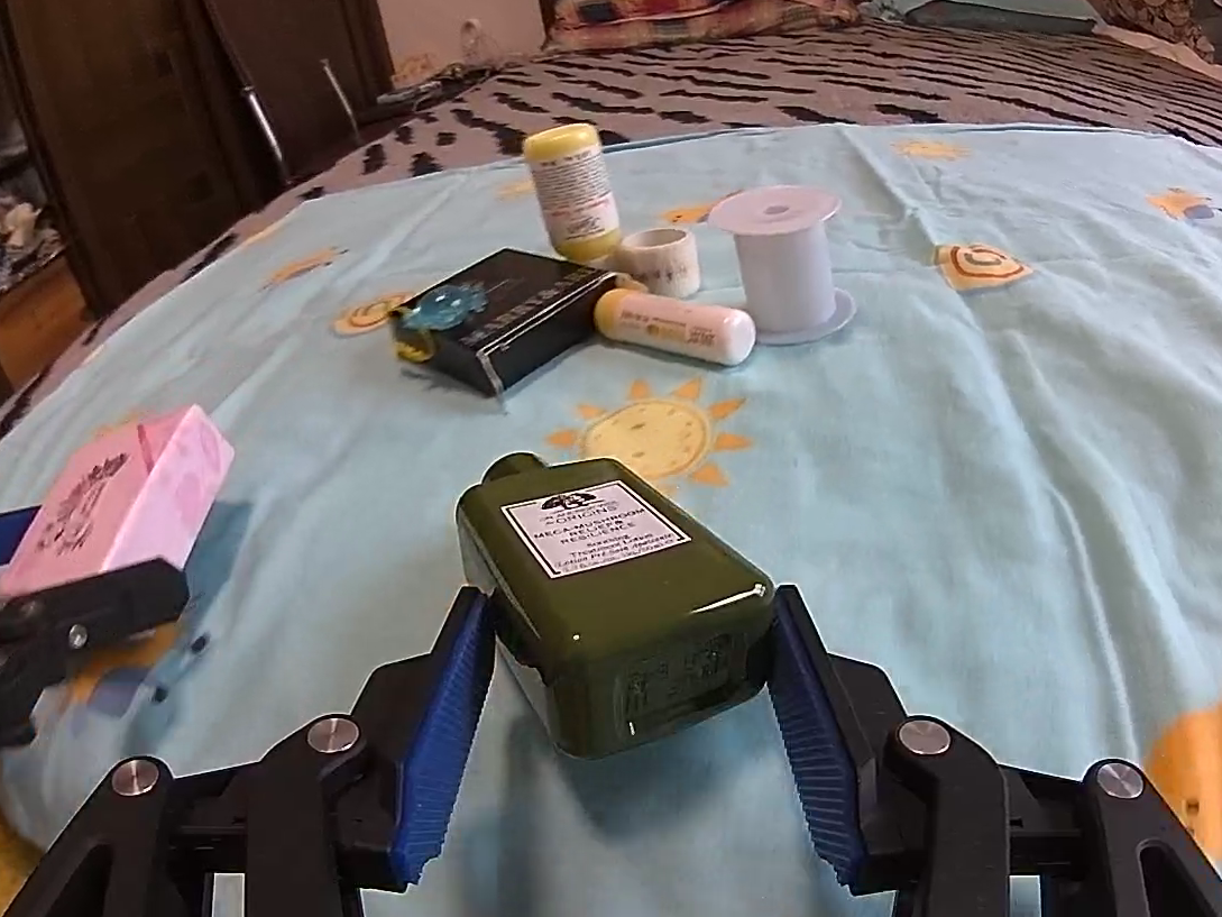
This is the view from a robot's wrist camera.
To slide the yellow bottle seen at (563, 156) toward the white spool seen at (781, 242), which way do I push it, left or right, from the camera's view?
[1] right
[2] left
Answer:
1
With x set to the white spool's center column, would img[:, x:] contain the yellow bottle seen at (563, 156)'s center?
[1] yes
[2] no
Answer:
2
